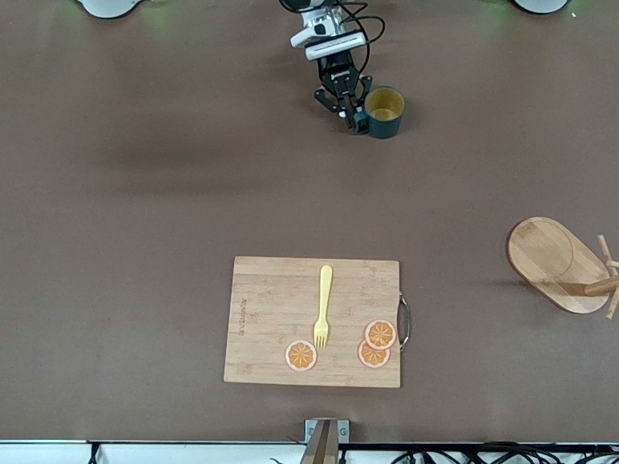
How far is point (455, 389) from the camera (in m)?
0.98
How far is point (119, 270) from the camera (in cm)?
107.6
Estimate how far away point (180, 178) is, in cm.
114.6
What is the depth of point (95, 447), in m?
0.96
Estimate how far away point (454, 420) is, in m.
0.96
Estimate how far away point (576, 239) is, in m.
1.07
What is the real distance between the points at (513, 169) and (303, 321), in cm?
54.8
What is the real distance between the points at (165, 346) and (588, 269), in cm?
84.4
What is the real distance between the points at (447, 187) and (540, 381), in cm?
40.7
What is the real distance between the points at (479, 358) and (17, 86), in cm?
117.0
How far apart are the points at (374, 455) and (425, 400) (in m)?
0.14
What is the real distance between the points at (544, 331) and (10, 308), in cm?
104.9
